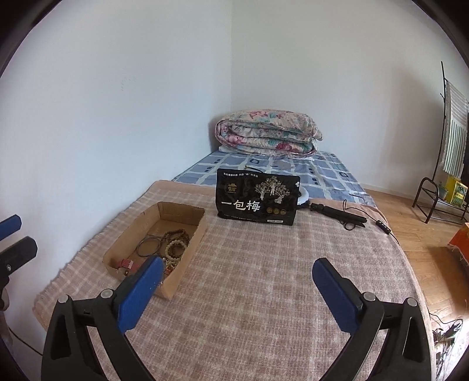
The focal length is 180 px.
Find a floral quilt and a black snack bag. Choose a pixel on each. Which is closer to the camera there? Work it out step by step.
Floral quilt: pixel (271, 132), depth ≈ 114.8 cm
Black snack bag: pixel (246, 195), depth ≈ 51.2 cm
Comparison: 51.2 < 114.8
Answer: black snack bag
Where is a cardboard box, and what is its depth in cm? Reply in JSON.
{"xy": [163, 217], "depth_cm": 52.1}
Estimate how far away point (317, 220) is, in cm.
53.8
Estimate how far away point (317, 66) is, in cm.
114.1
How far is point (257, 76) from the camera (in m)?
1.328
